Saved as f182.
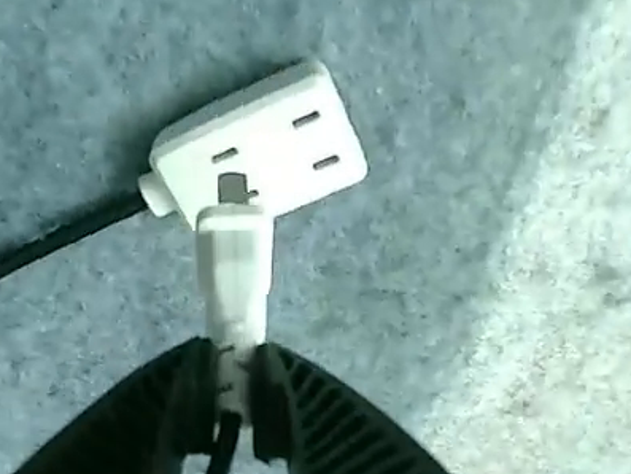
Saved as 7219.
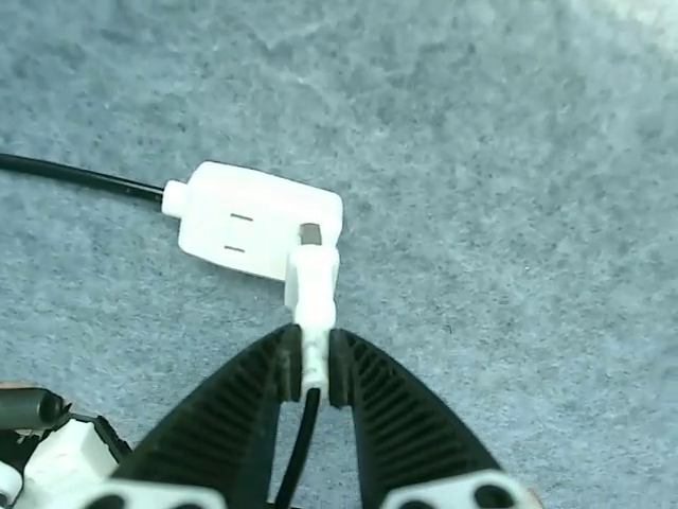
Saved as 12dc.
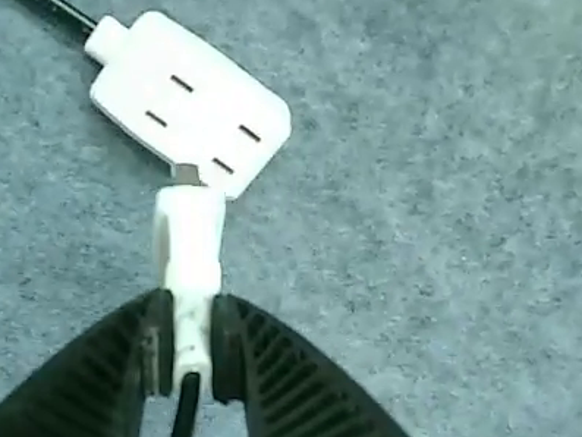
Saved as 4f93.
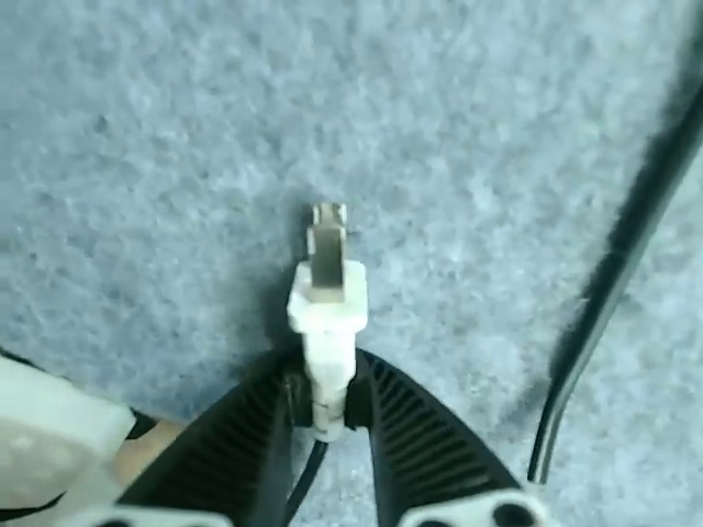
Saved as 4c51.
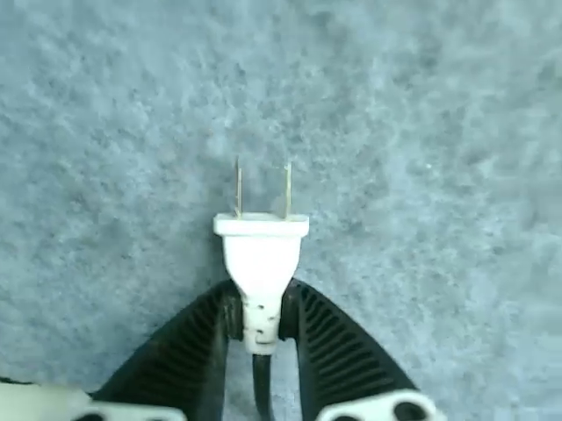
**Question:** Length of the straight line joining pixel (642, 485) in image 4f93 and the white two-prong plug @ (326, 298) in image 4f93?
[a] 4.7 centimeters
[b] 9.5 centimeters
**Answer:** [b] 9.5 centimeters

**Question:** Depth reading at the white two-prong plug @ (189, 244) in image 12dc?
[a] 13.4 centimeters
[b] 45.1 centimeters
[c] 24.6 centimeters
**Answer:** [a] 13.4 centimeters

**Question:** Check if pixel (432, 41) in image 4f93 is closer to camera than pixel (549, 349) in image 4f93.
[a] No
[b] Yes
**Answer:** [b] Yes

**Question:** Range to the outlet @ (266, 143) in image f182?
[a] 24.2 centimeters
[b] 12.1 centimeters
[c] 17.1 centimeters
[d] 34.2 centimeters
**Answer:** [c] 17.1 centimeters

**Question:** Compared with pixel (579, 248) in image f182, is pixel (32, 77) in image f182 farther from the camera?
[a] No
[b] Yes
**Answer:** [a] No

